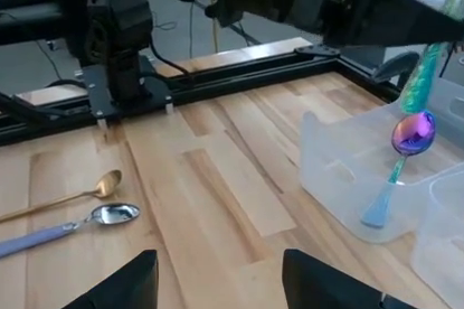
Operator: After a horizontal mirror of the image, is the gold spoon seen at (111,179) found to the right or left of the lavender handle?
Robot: Left.
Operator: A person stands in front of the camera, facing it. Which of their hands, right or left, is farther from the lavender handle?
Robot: Left.
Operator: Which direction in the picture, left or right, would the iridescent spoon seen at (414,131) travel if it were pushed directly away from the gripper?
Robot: Right.
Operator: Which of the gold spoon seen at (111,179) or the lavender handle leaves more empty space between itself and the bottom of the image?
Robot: The gold spoon.
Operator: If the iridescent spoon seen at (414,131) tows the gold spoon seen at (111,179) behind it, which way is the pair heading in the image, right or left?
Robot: Right.
